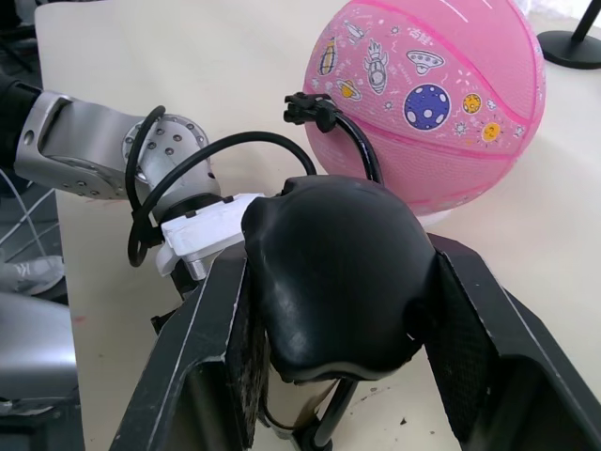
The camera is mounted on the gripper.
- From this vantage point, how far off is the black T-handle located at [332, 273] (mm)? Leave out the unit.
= 70
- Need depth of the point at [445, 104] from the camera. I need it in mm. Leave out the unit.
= 217
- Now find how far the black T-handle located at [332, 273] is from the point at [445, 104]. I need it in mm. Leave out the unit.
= 186
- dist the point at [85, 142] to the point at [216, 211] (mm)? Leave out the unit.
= 108
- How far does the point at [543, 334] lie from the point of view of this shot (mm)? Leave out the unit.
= 61
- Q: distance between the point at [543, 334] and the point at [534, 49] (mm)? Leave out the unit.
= 234
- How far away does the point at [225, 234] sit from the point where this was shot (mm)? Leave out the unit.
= 198
